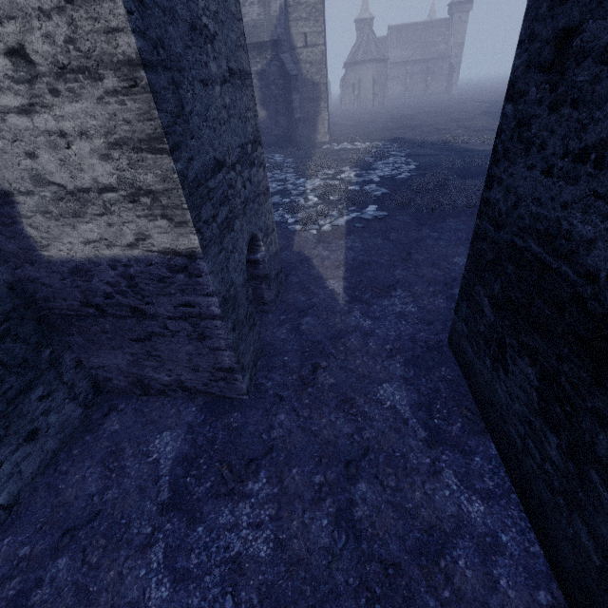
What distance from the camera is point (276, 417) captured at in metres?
4.43

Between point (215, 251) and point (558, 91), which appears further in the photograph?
point (215, 251)

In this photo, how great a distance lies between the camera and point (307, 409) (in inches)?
177

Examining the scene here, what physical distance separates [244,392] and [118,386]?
2113mm

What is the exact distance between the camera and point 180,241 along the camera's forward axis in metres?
3.23

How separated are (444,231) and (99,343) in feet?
29.6

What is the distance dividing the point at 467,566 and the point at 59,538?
436cm

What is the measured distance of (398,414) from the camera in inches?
169

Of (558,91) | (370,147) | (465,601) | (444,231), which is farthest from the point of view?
(370,147)

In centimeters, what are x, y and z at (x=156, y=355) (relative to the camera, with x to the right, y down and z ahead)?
(-213, 75, 438)

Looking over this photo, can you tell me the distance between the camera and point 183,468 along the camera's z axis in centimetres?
394

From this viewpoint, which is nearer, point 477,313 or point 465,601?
point 465,601

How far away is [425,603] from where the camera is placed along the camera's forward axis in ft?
8.95

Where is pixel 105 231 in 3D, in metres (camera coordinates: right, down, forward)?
(-2.12, -0.78, 3.26)

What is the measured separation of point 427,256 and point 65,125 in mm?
7494

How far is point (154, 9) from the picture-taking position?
8.24 ft

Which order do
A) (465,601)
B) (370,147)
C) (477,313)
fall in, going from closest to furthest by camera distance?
(465,601), (477,313), (370,147)

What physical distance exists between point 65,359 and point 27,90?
3.35 m

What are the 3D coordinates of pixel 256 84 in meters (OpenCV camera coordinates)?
(-3.61, -16.57, 22.91)

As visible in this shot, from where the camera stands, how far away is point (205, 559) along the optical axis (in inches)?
124

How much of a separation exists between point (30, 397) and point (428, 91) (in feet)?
282

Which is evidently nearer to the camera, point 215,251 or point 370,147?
point 215,251

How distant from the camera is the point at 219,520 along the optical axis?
3.42 m
